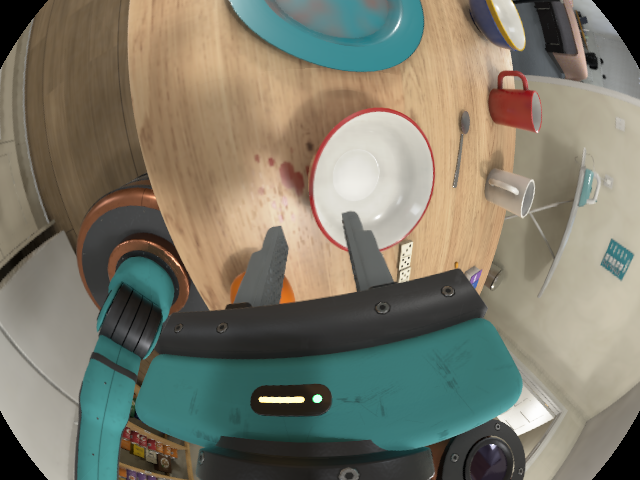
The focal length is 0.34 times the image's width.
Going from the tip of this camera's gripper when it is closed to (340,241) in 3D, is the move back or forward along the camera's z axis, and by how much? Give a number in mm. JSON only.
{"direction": "forward", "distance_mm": 62}

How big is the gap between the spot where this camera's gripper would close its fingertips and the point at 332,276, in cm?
16.4

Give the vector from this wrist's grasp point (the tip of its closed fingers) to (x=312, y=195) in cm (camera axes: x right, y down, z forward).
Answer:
(-0.2, -3.0, 2.4)

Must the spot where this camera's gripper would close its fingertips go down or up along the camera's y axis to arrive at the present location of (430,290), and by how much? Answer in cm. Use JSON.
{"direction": "down", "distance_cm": 2.1}

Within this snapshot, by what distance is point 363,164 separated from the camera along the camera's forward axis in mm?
239

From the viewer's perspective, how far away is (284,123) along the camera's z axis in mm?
197

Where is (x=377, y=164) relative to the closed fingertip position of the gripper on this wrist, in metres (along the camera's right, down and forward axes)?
(0.073, -0.084, 0.092)

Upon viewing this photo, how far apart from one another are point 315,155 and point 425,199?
0.142 m

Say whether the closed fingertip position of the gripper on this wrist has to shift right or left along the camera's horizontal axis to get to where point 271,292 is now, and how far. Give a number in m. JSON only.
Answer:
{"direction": "left", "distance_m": 0.020}

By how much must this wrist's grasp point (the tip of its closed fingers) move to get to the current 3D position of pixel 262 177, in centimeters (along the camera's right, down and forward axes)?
(-5.5, -5.8, 6.1)

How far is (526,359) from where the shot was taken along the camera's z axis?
1.398 metres

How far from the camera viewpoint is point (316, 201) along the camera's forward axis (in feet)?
0.714

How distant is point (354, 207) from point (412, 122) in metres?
0.119

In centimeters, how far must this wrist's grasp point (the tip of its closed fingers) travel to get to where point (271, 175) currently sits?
9.9

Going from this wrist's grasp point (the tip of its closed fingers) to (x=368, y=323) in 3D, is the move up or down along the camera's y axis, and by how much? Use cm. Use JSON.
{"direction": "down", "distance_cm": 2.8}

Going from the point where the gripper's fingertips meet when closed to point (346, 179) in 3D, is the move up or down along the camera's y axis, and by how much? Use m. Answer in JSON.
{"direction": "up", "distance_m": 0.062}

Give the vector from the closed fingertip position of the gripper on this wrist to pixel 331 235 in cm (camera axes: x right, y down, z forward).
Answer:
(1.5, 0.2, 5.4)

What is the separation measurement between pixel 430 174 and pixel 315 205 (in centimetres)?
13.7

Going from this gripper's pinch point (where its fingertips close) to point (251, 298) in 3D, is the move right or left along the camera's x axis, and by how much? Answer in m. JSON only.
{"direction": "left", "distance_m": 0.026}

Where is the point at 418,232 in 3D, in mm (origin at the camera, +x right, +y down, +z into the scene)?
(160, -12, 330)
